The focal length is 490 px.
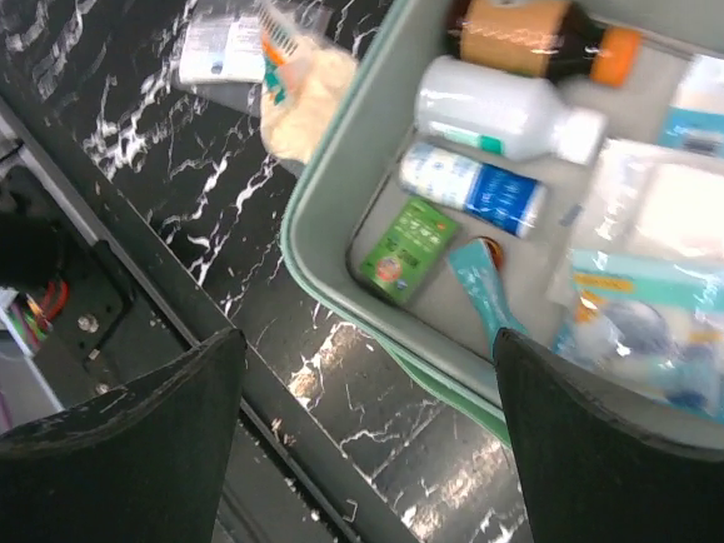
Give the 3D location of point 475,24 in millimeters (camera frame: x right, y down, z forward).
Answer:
(63, -137, 269)

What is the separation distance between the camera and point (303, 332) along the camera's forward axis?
1.127 ft

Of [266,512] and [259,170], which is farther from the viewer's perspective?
[259,170]

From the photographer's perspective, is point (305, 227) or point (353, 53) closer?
point (305, 227)

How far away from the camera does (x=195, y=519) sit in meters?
0.11

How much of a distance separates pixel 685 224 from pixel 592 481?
7.56 inches

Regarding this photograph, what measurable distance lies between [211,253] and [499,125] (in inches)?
9.13

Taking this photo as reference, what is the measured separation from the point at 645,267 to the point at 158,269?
34.7 centimetres

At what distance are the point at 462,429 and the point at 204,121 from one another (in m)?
0.30

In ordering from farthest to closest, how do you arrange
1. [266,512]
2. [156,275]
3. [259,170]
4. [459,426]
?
[156,275]
[259,170]
[266,512]
[459,426]

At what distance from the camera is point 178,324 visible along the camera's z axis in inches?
15.27

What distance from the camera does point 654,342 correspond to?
223 mm

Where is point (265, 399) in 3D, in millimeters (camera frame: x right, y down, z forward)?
(-69, 92, 351)

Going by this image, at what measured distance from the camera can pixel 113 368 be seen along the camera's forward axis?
400 millimetres

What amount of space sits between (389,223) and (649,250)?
15.2 centimetres

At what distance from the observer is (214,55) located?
1.277 feet

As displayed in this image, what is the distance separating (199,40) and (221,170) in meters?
0.11

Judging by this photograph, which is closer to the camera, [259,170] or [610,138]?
[610,138]

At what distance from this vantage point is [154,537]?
0.09m

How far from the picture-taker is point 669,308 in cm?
21.6

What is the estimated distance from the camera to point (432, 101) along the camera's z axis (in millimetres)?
276

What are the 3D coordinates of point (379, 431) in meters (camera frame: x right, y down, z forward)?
(0.011, 0.103, 0.316)

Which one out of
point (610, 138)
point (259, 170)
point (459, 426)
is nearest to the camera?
point (610, 138)
